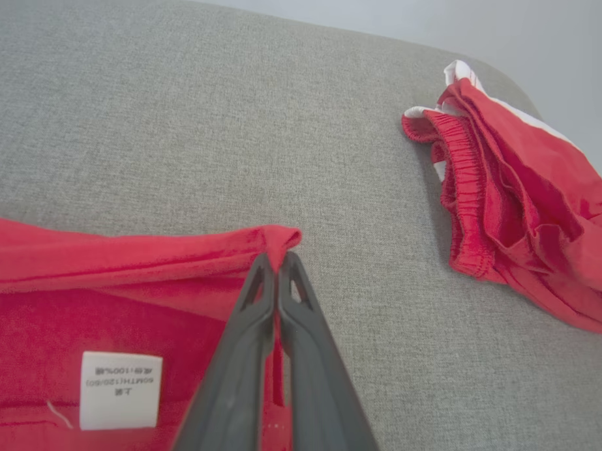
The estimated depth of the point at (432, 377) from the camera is 15.6 cm.
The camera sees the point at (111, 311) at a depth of 13.2 cm.
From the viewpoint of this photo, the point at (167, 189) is 17.1 cm away.
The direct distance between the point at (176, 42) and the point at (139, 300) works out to 20.4 cm.
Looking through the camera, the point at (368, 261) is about 17.9 cm away.
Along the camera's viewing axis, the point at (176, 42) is 24.7 cm out.
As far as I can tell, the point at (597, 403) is 17.5 cm from the camera.
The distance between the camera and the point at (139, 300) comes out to 13.5 cm.
